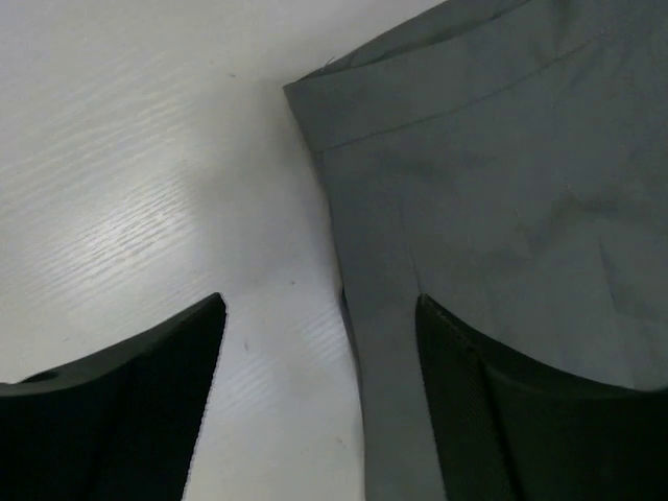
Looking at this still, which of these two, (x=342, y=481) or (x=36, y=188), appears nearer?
(x=36, y=188)

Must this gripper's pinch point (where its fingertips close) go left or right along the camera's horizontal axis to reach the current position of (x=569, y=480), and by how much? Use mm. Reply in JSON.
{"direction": "right", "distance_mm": 39}

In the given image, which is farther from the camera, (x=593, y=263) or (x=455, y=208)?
(x=593, y=263)

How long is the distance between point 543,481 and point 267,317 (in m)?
0.211

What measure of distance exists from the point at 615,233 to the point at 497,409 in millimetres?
283

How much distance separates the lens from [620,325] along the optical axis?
32.0cm

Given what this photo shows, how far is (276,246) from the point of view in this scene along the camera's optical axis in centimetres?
25.1

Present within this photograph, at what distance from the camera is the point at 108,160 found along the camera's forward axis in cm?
22.0

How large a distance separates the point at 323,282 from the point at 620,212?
21.9 centimetres

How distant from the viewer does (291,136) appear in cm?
23.8

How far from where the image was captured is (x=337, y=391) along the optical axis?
284 mm

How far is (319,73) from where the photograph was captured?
23.3 cm

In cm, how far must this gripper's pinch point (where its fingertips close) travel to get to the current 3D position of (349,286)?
10.9

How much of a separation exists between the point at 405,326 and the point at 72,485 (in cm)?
22.3

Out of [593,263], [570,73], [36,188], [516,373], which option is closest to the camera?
[516,373]

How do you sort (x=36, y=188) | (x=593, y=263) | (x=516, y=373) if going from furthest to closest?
(x=593, y=263) > (x=36, y=188) > (x=516, y=373)

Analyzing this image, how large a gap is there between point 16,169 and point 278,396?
0.654 ft

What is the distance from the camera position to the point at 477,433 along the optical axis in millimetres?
85

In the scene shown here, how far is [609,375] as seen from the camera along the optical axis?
0.321 meters

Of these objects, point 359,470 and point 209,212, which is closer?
point 209,212

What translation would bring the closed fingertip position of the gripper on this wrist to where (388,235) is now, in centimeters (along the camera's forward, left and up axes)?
(10.6, -4.0, 2.8)

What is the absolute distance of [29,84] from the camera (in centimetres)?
20.4

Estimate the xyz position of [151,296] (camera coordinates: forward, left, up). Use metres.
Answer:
(0.241, 0.108, -0.025)

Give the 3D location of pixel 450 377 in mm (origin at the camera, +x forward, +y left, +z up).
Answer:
(104, -30, -31)

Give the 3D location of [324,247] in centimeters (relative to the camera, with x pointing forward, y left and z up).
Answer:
(25.7, 0.6, 0.4)

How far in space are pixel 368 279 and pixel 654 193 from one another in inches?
8.77

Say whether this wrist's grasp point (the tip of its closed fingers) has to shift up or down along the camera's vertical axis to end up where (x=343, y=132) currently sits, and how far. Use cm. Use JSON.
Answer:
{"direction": "up", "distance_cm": 8.8}
